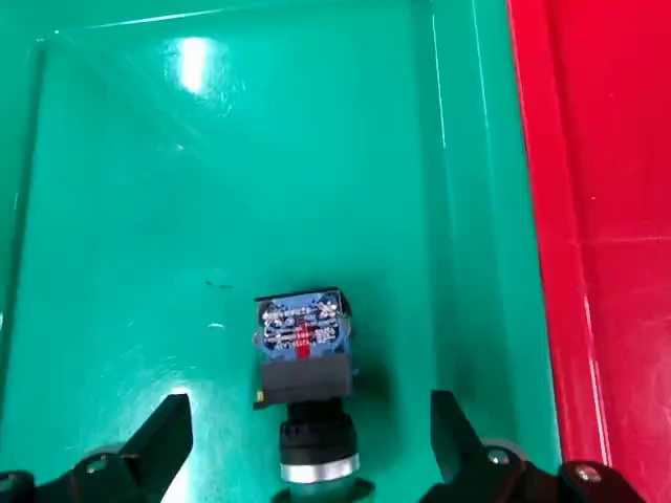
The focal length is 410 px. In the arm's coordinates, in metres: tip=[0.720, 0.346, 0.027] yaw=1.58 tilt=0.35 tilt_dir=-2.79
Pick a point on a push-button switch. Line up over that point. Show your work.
Push-button switch: at (307, 367)
Spot straight below the gripper: (314, 395)
Offset right in the image ~ 0.000 m
Offset up in the image ~ 0.011 m
Image right, in the arm's axes = (cos(yaw), sin(yaw)) = (cos(1.58), sin(1.58)) = (-0.009, 1.000)
Image up, in the arm's axes = (-sin(yaw), cos(yaw)) = (-1.000, -0.009)
Move = offset right * image right + offset up * image up = 0.000 * (-0.009, 1.000) + 0.011 * (-1.000, -0.009) = (-0.011, 0.000) m
Target = tip + move = (0.720, 0.346) + (-0.011, 0.000) = (0.709, 0.346) m
Distance to move = sqrt((-0.011)**2 + 0.000**2) = 0.011 m
Lined up to begin with (within 0.02 m)? 0.011 < 0.02, so yes
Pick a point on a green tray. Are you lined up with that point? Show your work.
Green tray: at (209, 242)
Spot straight below the gripper: (314, 395)
Offset right in the image ~ -0.053 m
Offset up in the image ~ 0.066 m
Image right, in the arm's axes = (cos(yaw), sin(yaw)) = (cos(1.58), sin(1.58)) = (-0.009, 1.000)
Image up, in the arm's axes = (-sin(yaw), cos(yaw)) = (-1.000, -0.009)
Move = offset right * image right + offset up * image up = -0.053 * (-0.009, 1.000) + 0.066 * (-1.000, -0.009) = (-0.066, -0.054) m
Target = tip + move = (0.720, 0.346) + (-0.066, -0.054) = (0.654, 0.292) m
Distance to move = sqrt((-0.066)**2 + (-0.054)**2) = 0.085 m
Lined up (within 0.02 m)? 0.085 >= 0.02, so no
